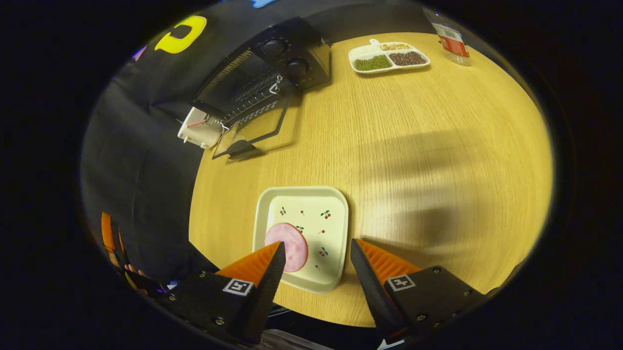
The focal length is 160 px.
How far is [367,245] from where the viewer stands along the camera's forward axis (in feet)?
0.40

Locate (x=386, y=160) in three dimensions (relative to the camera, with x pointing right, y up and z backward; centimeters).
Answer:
(8.7, 1.9, -16.9)

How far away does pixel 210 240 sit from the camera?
353 millimetres

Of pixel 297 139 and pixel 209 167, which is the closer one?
pixel 297 139

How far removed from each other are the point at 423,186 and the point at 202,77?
0.44m

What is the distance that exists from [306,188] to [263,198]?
0.08 metres

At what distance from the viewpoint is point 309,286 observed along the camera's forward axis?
0.509ft

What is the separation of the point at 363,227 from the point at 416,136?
13.5 centimetres

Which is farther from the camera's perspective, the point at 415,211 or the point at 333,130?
the point at 333,130

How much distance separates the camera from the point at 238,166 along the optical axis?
1.156ft

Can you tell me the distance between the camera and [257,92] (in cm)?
39.3

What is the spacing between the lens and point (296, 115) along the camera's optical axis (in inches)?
11.18

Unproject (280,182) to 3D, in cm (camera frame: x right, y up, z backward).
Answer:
(-4.9, -1.3, -25.3)

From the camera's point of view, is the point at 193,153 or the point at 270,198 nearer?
the point at 270,198

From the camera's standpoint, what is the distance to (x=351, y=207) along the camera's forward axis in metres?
0.18

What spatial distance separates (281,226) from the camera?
0.21 meters

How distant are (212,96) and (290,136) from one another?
0.29m
